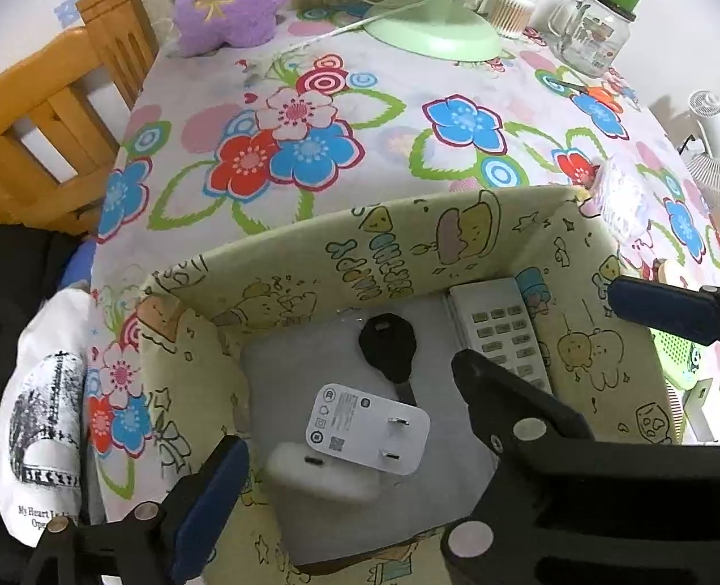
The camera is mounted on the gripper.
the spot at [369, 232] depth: 12.5 cm.
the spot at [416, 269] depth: 16.0 cm.
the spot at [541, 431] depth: 5.7 cm.
